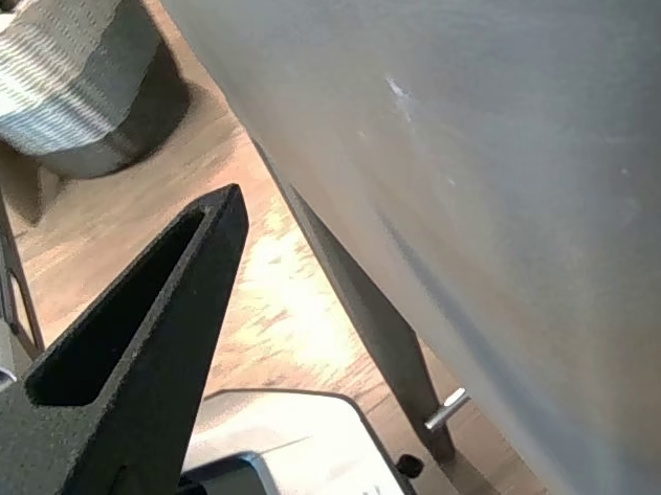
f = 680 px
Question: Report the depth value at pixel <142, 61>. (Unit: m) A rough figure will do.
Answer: 1.28 m

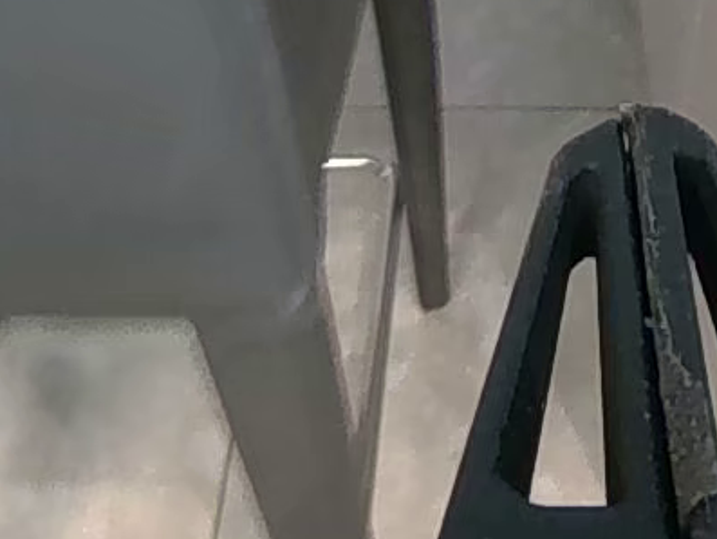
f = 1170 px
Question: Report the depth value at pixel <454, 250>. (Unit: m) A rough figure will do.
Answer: 1.10 m

